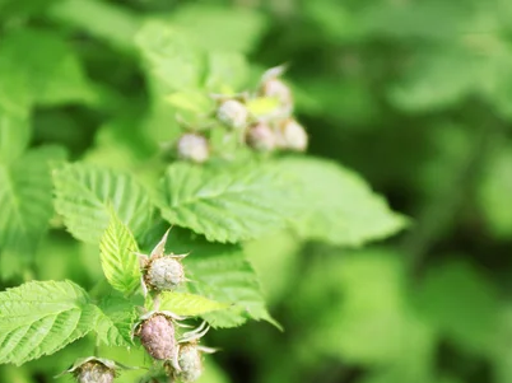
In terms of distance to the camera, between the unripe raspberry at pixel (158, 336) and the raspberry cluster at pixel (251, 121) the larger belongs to the raspberry cluster.
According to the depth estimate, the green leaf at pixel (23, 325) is 36.5 cm from the camera.
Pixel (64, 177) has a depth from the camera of 42.0 cm.
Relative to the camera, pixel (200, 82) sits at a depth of 46.1 cm.
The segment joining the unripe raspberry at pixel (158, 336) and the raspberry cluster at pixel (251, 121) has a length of 10.9 cm.
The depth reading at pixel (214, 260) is 41.3 cm.
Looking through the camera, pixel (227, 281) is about 40.8 cm away.
